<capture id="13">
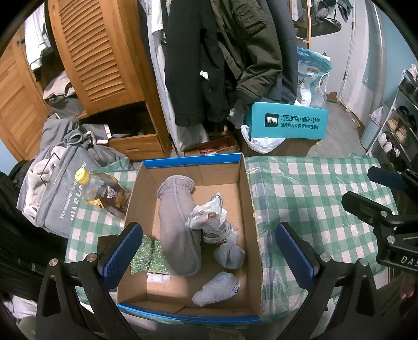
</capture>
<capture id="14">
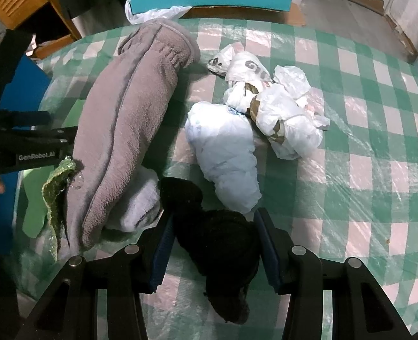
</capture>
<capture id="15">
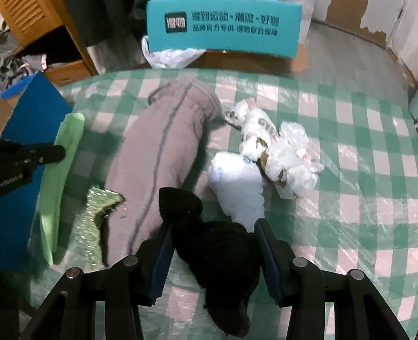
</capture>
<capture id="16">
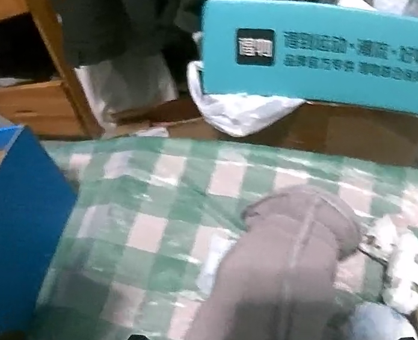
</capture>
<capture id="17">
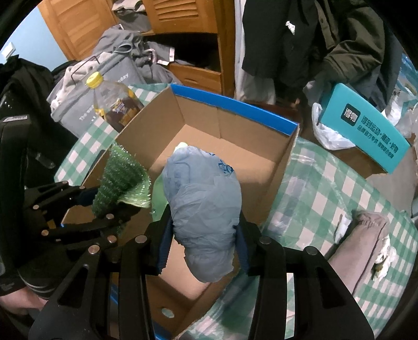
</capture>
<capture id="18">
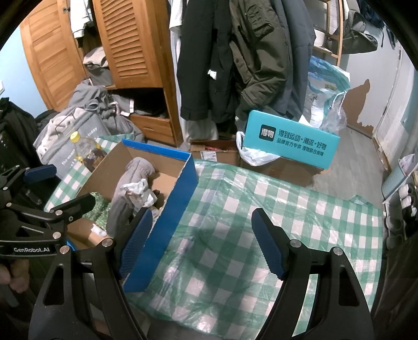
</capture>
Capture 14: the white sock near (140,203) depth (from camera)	14.6 cm.
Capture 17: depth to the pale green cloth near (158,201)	25.1 cm.
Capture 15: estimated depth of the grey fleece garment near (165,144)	18.1 cm.
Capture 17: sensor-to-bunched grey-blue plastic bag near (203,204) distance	9.1 cm.
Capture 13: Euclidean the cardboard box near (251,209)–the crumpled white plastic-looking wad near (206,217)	8.2 cm.
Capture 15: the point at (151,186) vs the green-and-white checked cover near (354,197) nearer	The point at (151,186).
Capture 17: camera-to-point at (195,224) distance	9.1 cm.
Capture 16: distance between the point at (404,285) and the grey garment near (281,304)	9.8 cm.
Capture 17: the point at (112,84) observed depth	22.5 cm.
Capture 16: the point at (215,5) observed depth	45.3 cm.
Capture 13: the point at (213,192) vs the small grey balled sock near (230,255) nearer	The small grey balled sock near (230,255).
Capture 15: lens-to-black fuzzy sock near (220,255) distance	9.5 cm.
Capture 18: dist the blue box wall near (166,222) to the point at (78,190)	39.8 cm.
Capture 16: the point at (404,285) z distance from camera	23.1 cm.
